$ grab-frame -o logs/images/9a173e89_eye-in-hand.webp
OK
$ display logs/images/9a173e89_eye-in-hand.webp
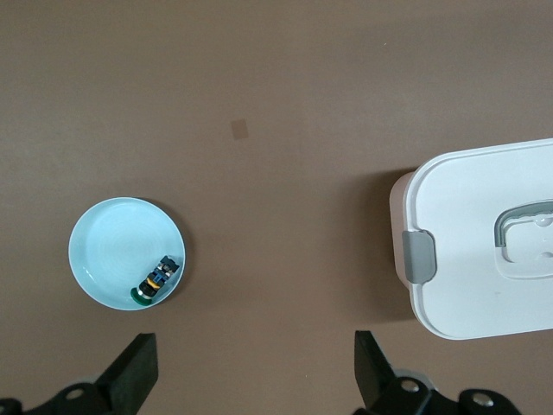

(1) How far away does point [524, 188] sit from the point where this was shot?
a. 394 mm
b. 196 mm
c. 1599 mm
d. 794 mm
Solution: a
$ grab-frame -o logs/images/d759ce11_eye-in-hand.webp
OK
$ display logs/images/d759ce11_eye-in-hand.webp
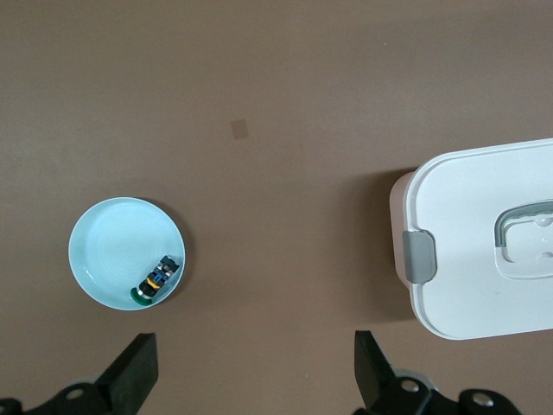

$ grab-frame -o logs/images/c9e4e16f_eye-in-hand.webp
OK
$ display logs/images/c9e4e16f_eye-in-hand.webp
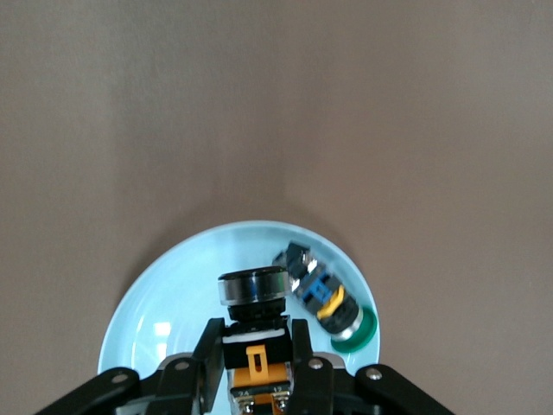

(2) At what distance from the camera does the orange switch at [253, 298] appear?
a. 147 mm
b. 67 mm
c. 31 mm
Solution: a
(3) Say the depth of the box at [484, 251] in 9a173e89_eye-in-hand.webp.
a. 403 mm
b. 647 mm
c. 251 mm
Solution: a
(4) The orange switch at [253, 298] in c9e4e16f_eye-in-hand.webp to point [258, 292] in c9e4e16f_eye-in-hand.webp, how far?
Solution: 3 mm
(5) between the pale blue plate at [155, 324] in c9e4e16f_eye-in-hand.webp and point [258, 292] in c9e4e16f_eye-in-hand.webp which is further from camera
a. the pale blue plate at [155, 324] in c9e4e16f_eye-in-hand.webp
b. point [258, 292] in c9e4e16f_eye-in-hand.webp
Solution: a
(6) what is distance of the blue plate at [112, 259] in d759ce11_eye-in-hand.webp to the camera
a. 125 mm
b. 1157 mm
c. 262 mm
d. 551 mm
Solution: d
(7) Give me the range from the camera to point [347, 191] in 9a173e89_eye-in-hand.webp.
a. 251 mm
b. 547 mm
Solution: b
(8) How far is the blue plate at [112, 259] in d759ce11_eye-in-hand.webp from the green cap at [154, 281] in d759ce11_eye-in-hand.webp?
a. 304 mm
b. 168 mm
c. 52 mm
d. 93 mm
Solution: d
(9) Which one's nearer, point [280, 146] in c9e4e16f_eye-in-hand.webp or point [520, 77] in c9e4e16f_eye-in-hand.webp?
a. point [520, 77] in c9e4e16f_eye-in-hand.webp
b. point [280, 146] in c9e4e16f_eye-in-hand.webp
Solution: b
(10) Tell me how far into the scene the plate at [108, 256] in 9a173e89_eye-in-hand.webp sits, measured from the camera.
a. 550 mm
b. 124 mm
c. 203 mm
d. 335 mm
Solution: a
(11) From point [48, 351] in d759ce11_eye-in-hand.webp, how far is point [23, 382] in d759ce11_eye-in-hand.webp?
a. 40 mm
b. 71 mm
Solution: b
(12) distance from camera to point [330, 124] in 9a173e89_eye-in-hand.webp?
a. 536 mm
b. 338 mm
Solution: a
